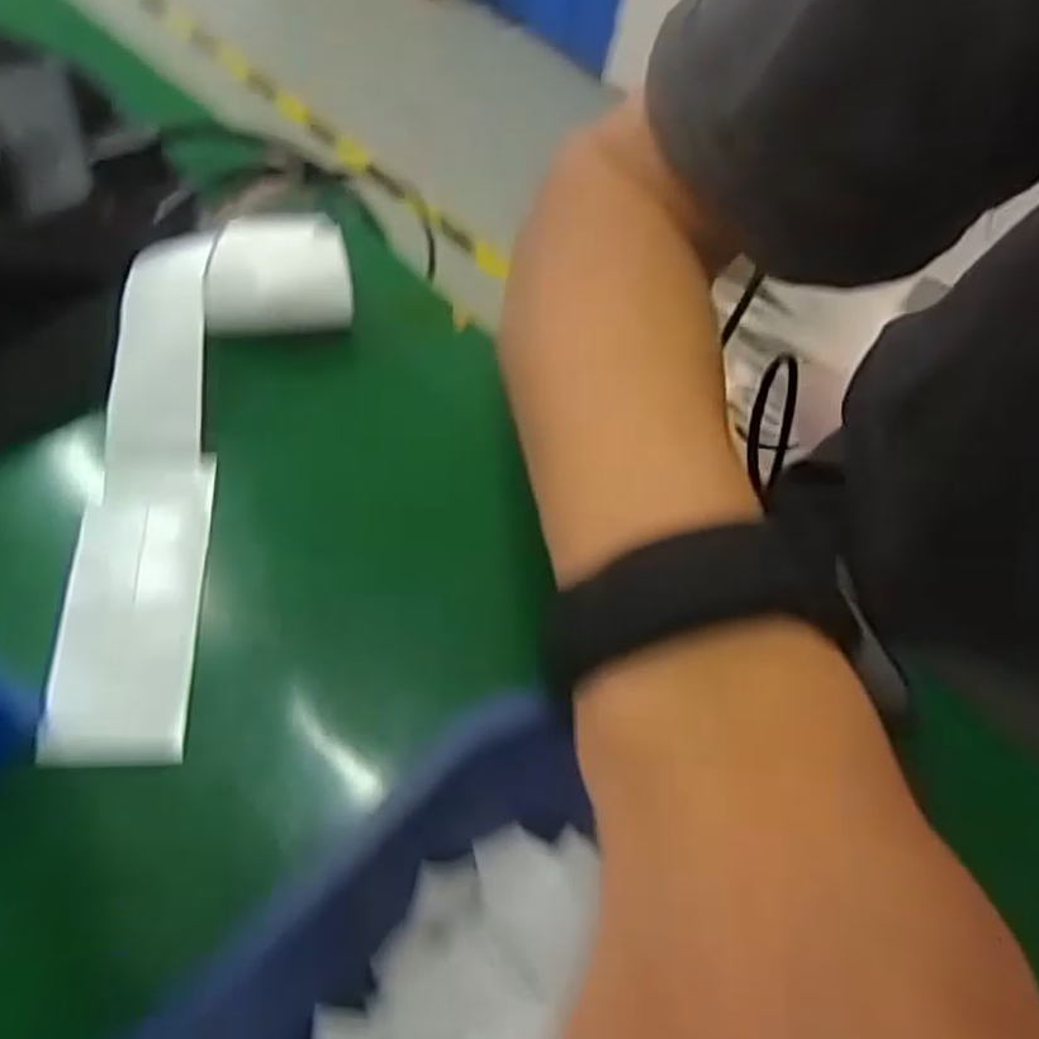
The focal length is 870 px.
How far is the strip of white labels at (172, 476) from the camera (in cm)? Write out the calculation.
Opposite edges: (255, 217), (148, 766)
Real size: about 17.7 cm
Size in the image = sqrt((255 - 148)^2 + (766 - 217)^2) = 559 px
Depth = focal length * real size / size in the image = 870 * 17.7 / 559 = 27.5 cm
